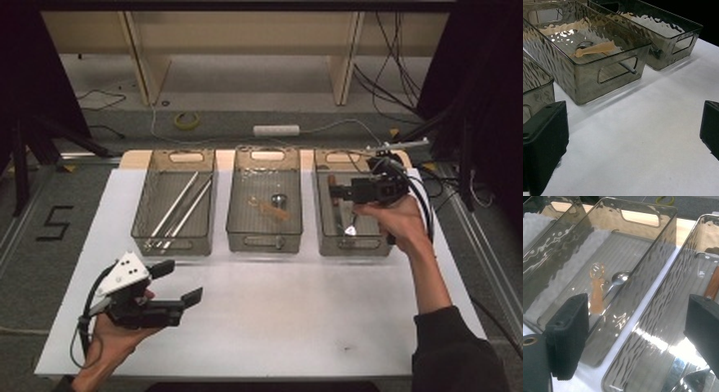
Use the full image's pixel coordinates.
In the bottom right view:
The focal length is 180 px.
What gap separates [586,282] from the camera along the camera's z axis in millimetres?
337

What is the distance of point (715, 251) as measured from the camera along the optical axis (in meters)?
0.290

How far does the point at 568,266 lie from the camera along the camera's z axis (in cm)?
33.1

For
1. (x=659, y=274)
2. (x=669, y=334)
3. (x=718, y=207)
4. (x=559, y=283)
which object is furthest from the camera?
(x=718, y=207)

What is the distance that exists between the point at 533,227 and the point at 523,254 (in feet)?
0.244

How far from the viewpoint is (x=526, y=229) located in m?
0.437

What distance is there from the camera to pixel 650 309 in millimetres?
205

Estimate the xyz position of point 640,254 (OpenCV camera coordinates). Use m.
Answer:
(0.037, -0.076, 0.340)

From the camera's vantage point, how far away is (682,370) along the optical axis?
8.71 inches

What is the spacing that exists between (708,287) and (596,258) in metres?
0.216

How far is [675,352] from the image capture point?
9.22 inches

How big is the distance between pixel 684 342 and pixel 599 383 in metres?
0.127

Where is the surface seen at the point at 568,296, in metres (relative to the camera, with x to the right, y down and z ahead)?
(-0.098, 0.004, 0.330)

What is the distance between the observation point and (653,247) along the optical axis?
0.807 feet

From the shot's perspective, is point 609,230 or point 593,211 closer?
point 593,211

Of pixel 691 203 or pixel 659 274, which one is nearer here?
pixel 659 274

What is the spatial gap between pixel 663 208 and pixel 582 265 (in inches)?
7.20
